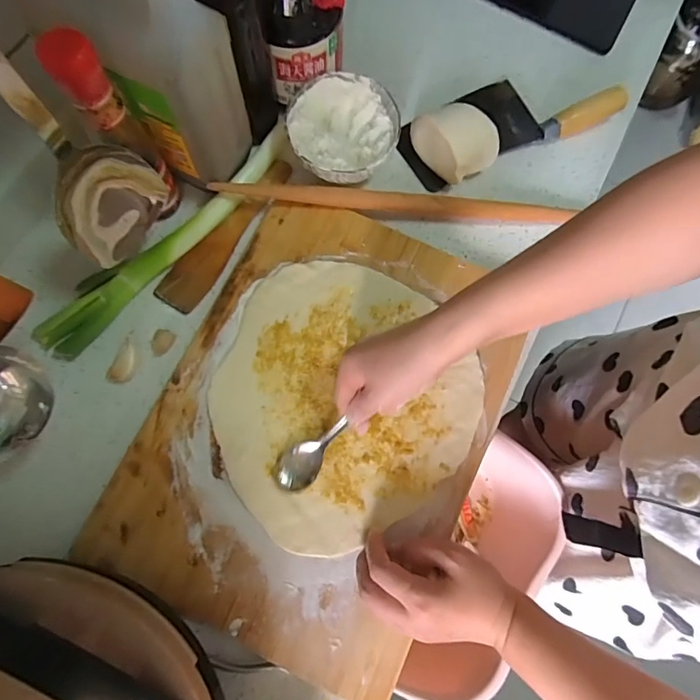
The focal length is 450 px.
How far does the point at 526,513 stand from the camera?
613 millimetres

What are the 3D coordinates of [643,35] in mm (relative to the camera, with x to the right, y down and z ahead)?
(381, -409, 582)

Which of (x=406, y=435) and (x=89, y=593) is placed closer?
(x=89, y=593)

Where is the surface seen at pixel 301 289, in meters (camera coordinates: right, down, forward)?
(-0.049, -0.061, 0.457)

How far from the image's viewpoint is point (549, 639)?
1.072ft

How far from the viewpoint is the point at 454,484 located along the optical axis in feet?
1.382

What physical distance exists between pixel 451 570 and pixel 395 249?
0.311m

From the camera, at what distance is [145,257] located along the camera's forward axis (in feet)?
1.556

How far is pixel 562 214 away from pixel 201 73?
389 millimetres

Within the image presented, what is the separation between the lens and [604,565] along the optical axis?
1.508 ft

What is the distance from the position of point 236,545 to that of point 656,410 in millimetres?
353

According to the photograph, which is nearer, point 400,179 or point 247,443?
point 247,443

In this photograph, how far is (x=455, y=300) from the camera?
321 mm

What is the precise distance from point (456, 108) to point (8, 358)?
48.7 cm

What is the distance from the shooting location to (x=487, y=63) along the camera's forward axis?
1.845 feet

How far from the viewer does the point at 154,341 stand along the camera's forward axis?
0.452m

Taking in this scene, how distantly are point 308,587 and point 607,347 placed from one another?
44.0 cm

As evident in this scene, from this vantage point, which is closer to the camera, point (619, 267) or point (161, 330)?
point (619, 267)

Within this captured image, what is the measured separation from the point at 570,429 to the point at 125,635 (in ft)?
1.723

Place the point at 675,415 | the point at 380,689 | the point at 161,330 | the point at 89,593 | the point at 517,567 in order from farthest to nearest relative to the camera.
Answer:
the point at 517,567
the point at 161,330
the point at 380,689
the point at 89,593
the point at 675,415

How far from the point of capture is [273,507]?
1.338 ft

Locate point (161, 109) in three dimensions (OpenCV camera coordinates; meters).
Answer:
(-0.162, -0.206, 0.384)

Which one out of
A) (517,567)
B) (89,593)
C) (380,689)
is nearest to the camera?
(89,593)
